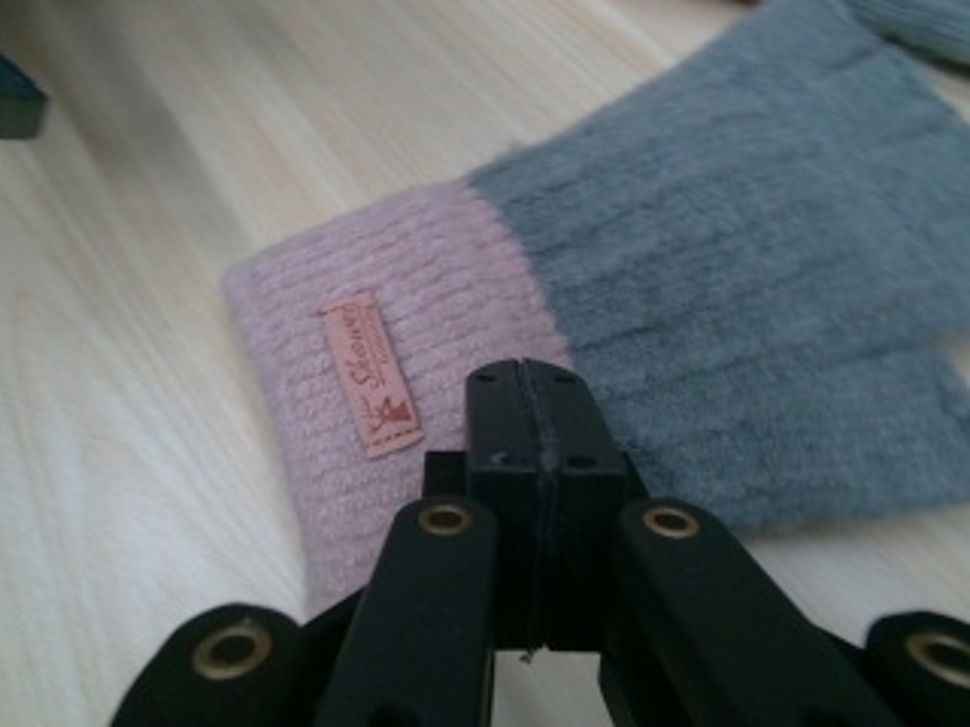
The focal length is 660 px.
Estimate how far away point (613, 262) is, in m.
0.117
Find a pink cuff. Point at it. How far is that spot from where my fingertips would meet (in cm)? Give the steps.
Where the fingertips would meet: at (505, 401), depth ≈ 11.2 cm
Pink cuff: at (419, 304), depth ≈ 11.9 cm
Ahead = object depth − fingertip depth = 11.9 − 11.2 = 0.7 cm
Right of the fingertips ≈ -1.5 cm
Down from the fingertips ≈ -1.7 cm
Straight-line distance = √(ahead² + right² + down²) = √(0.7² + (-1.5)² + (-1.7)²) = 2.4 cm
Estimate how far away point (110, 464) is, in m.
0.132
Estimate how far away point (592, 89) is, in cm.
16.0
